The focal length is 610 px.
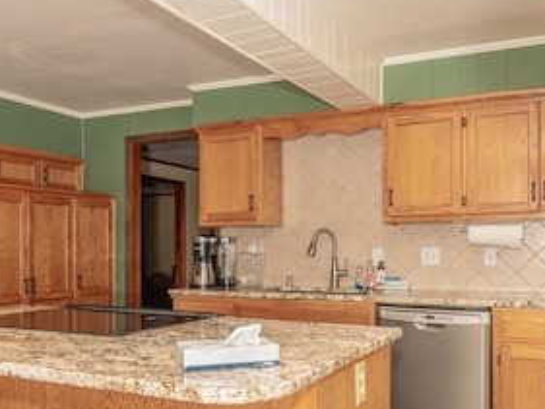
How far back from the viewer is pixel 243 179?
14.3ft

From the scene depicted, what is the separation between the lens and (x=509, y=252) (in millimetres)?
3762

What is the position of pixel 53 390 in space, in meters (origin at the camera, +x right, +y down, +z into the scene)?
(-0.67, 0.58, 1.84)

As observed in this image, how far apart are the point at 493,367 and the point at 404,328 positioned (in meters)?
0.51

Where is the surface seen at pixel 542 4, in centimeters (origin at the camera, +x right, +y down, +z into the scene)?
(139, -102, 318)

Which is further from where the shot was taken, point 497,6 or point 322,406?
point 497,6

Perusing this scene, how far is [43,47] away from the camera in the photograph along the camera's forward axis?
3804 mm

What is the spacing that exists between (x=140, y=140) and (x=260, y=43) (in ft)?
9.13

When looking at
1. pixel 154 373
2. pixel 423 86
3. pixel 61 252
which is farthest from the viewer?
pixel 61 252

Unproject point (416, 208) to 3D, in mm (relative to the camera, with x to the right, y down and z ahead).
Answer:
(900, 32, 3787)

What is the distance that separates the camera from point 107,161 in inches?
213

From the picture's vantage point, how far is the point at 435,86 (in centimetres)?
389

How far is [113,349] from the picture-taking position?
167cm

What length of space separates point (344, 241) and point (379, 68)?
1.19m

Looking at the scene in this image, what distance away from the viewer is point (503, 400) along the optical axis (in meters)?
3.15

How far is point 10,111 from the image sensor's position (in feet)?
16.2

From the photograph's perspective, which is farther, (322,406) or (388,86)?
(388,86)

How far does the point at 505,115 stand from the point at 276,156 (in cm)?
162

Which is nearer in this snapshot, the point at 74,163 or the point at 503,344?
the point at 503,344

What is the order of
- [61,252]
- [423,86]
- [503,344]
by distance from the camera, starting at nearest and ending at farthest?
1. [503,344]
2. [423,86]
3. [61,252]

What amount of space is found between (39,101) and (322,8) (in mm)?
2983

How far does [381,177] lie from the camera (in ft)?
13.6

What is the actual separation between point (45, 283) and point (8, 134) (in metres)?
1.28
